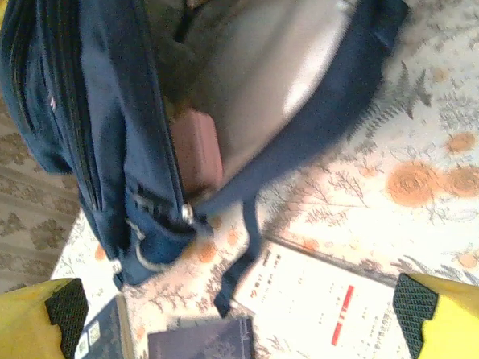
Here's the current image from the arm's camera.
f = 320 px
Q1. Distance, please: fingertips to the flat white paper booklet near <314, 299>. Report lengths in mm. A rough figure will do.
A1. approx. 234mm

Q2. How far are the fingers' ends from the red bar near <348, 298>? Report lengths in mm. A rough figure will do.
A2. approx. 226mm

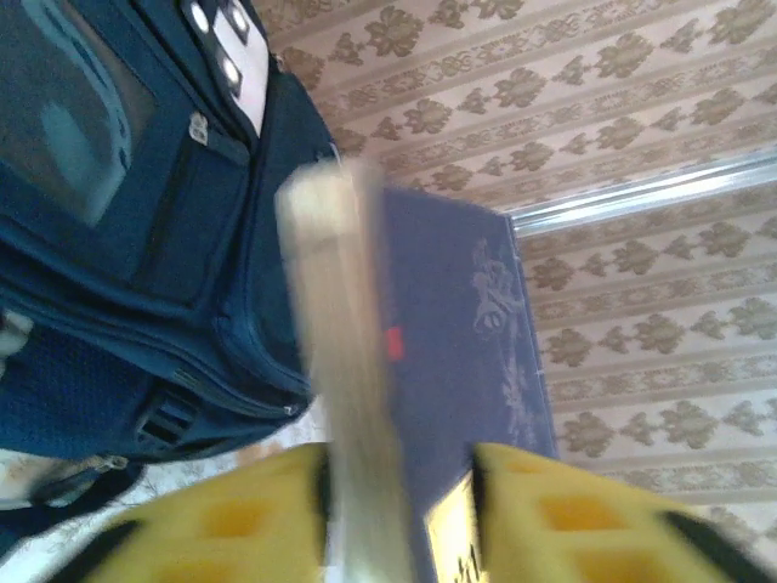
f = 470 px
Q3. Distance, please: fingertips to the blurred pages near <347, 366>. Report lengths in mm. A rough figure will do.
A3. approx. 24mm

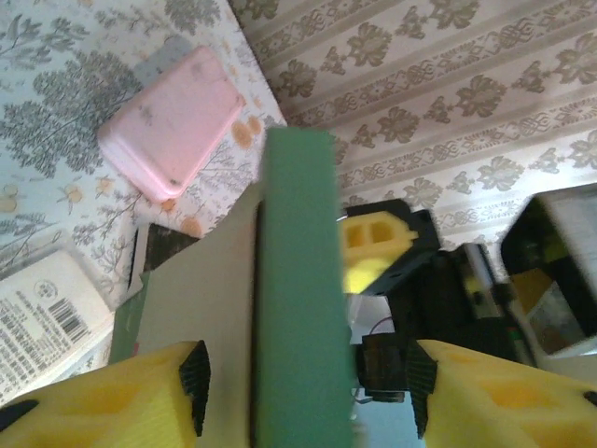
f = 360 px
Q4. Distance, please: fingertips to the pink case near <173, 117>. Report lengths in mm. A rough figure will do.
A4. approx. 333mm

